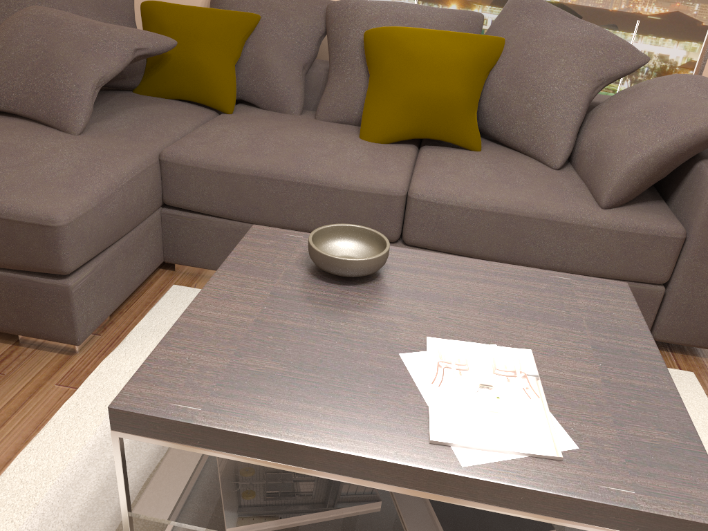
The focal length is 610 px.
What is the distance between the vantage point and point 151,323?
7.62ft

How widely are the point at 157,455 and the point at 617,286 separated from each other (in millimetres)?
1390

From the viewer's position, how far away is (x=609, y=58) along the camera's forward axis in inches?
99.5

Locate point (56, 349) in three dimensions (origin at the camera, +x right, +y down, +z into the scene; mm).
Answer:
(-1039, 293, 2141)

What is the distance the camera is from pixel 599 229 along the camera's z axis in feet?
7.35

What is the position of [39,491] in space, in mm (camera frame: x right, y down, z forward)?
(-824, 592, 1608)

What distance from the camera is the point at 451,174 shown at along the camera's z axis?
245 centimetres

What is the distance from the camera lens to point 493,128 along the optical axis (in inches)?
111

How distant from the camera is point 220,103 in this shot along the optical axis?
2969 mm

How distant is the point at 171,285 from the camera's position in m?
2.59

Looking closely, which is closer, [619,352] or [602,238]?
[619,352]

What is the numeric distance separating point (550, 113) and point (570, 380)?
1569 mm

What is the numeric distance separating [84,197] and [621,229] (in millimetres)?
1871

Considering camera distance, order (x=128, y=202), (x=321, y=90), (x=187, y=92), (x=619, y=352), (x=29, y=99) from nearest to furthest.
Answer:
1. (x=619, y=352)
2. (x=128, y=202)
3. (x=29, y=99)
4. (x=187, y=92)
5. (x=321, y=90)

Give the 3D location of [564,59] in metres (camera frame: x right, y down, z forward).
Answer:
(0.88, -0.86, 2.57)

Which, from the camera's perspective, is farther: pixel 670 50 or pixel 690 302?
pixel 670 50

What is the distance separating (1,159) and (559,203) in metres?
1.98

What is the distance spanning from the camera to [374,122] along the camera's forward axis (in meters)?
2.71

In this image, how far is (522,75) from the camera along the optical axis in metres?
2.66

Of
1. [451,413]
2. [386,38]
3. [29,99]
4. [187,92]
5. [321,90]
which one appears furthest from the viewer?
[321,90]

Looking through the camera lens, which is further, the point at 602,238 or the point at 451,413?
the point at 602,238

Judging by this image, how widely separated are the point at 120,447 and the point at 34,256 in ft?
3.35

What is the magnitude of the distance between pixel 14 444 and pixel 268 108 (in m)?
1.95
